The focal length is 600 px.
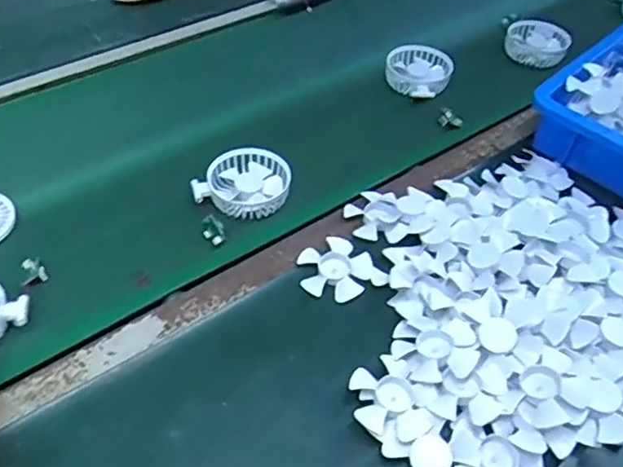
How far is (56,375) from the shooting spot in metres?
0.510

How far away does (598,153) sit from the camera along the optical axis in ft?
2.237

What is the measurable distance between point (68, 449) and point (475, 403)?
324mm

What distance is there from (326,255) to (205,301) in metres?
0.128

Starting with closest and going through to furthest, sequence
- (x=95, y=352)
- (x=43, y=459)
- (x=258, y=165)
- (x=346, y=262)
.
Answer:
1. (x=43, y=459)
2. (x=95, y=352)
3. (x=346, y=262)
4. (x=258, y=165)

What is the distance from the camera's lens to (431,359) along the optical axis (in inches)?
20.21

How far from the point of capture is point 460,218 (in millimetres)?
628

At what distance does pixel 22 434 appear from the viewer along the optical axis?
0.467 meters

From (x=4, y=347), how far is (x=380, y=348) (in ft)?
1.111

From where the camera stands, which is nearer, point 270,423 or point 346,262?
point 270,423

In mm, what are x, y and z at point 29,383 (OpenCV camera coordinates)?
(-238, 127, 504)

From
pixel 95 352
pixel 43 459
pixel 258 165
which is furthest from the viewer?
pixel 258 165

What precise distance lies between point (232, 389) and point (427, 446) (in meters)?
0.164

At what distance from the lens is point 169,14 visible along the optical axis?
0.924m

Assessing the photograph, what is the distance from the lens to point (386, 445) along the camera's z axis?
47.9 cm

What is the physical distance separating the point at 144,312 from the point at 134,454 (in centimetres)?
14.3

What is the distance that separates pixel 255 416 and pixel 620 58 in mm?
673

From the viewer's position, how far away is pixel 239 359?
52.4 cm

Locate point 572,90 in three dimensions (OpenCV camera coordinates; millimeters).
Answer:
(305, -168, 705)

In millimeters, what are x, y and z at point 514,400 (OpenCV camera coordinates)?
(165, 136, 494)

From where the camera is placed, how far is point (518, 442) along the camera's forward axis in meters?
0.478

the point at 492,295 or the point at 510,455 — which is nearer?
the point at 510,455

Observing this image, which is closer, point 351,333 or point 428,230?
point 351,333
